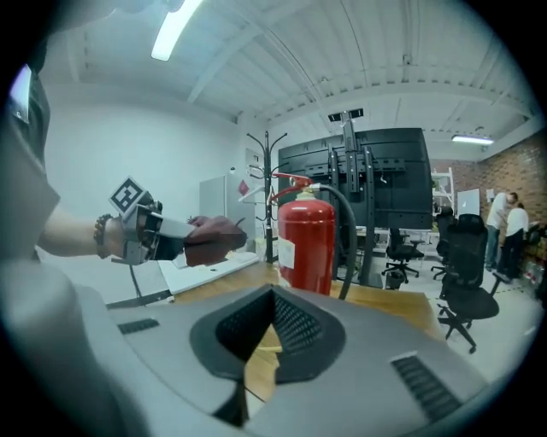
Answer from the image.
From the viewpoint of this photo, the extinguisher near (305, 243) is 0.232 m away.
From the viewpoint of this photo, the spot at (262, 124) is 2.297 m away.
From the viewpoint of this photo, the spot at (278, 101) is 1.770 m away.
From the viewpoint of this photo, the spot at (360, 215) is 0.747 m away.
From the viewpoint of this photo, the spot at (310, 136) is 2.784 m away.
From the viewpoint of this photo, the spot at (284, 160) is 1.128 m away.
